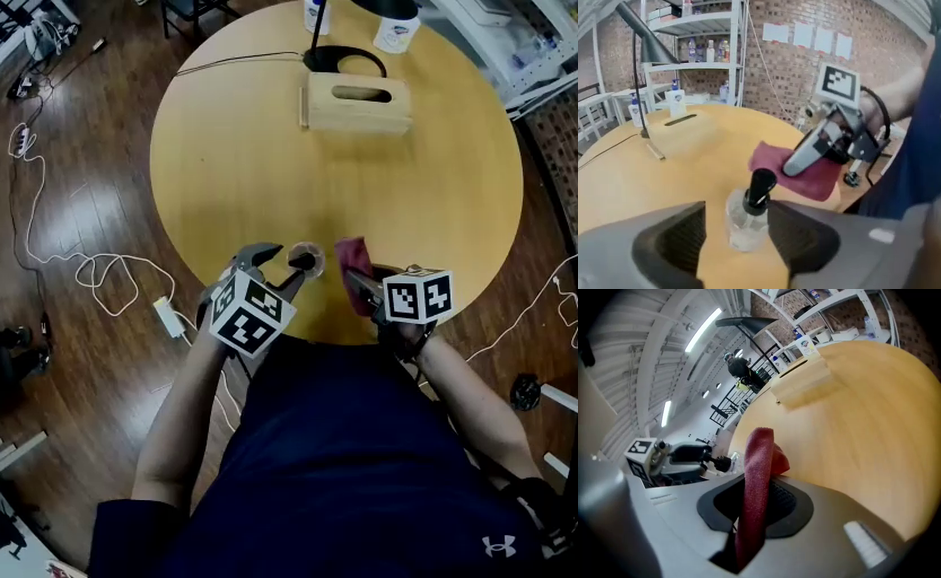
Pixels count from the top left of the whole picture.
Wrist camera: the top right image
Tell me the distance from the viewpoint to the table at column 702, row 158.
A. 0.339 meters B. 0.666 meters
A.
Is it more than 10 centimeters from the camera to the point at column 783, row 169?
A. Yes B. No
A.
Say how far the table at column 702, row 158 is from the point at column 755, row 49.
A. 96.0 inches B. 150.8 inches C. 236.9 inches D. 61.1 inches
D.
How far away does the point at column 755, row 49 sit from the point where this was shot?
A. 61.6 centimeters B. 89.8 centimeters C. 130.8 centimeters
C.
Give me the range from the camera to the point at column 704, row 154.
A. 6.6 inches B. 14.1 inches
B.
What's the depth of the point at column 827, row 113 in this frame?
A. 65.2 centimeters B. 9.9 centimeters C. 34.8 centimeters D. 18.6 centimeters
D.
